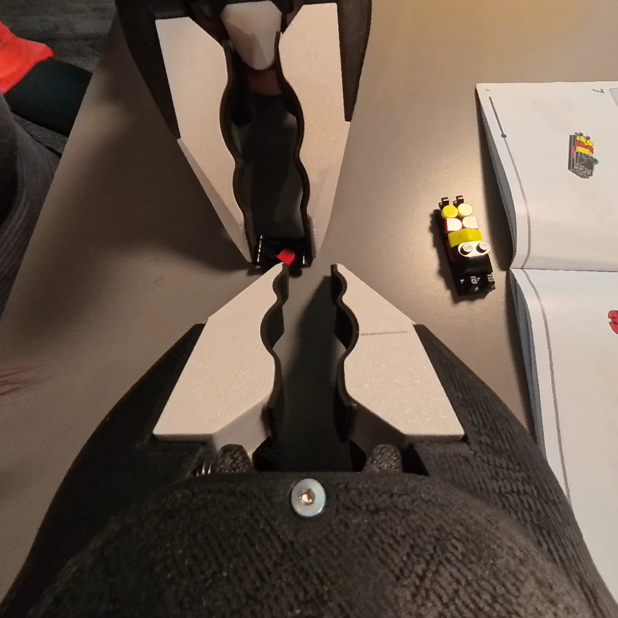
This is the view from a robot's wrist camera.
### From this vantage point, how far off is the spot at pixel (578,385)? [cm]
The distance between the lens and the spot at pixel (578,385) is 13.1 cm.

### How far is the spot at pixel (437,247) from where the picture was taken? [cm]
Seen from the camera, the spot at pixel (437,247) lies at a depth of 15.9 cm.

### What is the Euclidean distance between the spot at pixel (415,430) and the spot at pixel (175,65)? [cm]
The spot at pixel (415,430) and the spot at pixel (175,65) sit about 15.4 cm from each other.

### Let me know the depth of the spot at pixel (192,192). [cm]
The camera sees the spot at pixel (192,192) at a depth of 17.7 cm.

